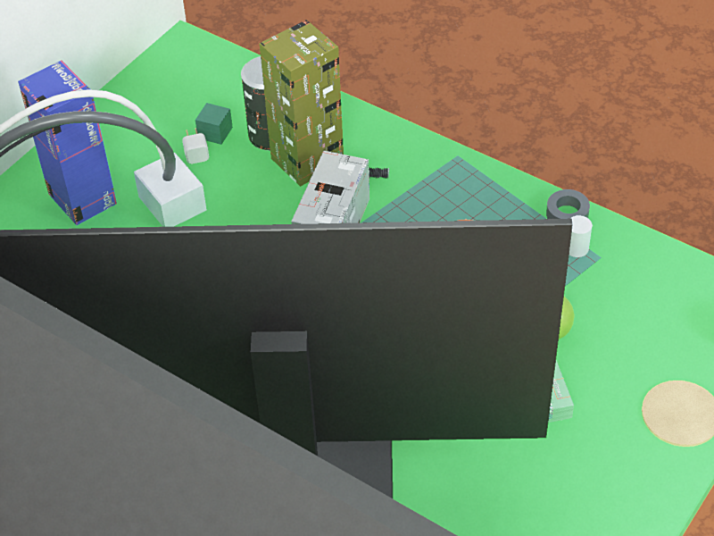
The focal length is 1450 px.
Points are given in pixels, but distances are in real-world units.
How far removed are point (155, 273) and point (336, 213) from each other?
482 millimetres

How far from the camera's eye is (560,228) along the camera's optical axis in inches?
52.36

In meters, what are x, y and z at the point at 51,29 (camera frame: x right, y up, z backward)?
(-0.412, 0.320, -1.957)

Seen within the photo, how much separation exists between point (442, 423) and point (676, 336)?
1.238ft

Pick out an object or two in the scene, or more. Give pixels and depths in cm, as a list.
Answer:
- block (214, 122): 199.9 cm

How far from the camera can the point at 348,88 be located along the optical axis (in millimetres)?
3477

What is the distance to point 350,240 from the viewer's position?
1343mm

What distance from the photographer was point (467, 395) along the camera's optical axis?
1526 mm

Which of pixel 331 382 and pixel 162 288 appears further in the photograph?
pixel 331 382

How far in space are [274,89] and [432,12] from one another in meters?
1.85

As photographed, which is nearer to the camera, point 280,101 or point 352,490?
point 352,490

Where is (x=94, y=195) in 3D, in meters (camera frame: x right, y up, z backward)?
(-0.346, 0.096, -1.915)

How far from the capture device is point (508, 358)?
147.8 centimetres

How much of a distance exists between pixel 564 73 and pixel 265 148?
5.379 feet

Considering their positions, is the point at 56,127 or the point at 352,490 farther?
the point at 56,127

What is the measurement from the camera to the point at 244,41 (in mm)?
3601

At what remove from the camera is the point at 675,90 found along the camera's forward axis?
135.42 inches

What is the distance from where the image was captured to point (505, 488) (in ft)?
5.39
